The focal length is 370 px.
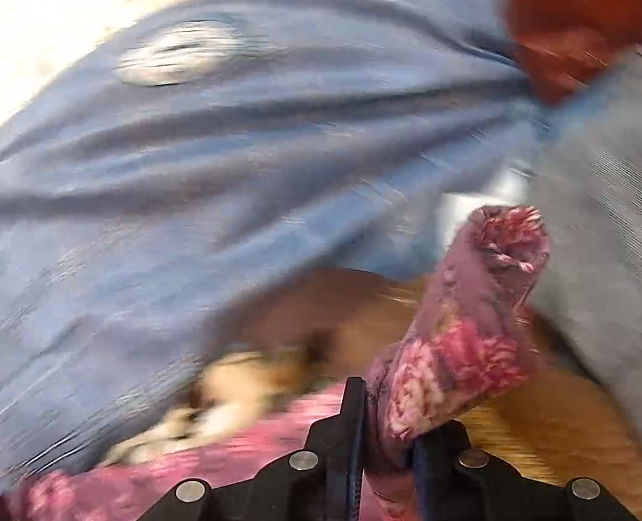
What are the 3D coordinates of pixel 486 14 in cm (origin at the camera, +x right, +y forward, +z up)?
(18.4, 34.4, 30.5)

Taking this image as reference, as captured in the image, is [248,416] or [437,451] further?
[248,416]

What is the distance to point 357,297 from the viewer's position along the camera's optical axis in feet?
0.89

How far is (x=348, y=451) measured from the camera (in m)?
0.08

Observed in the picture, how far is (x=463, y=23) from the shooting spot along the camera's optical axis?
34.1 centimetres

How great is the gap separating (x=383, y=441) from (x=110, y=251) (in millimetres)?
286

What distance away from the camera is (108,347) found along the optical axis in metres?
0.31

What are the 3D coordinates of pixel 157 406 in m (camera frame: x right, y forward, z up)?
(-0.159, 0.307, -0.132)

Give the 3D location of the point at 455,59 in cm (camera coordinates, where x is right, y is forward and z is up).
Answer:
(13.4, 33.4, 21.8)

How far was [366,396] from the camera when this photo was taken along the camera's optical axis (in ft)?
0.33

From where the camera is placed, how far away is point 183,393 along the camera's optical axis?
1.014 ft

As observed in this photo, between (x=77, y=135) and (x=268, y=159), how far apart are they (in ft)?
0.60

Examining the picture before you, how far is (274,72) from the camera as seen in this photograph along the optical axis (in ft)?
1.02

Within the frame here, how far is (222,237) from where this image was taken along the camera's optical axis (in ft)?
1.04

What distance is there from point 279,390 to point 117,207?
0.662ft

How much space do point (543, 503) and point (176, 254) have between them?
30.5cm

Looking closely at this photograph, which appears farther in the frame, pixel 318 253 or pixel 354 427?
pixel 318 253

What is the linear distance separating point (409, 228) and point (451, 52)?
0.677 ft

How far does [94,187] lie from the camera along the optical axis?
27.2 cm

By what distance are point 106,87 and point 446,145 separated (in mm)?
340

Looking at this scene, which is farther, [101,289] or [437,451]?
[101,289]
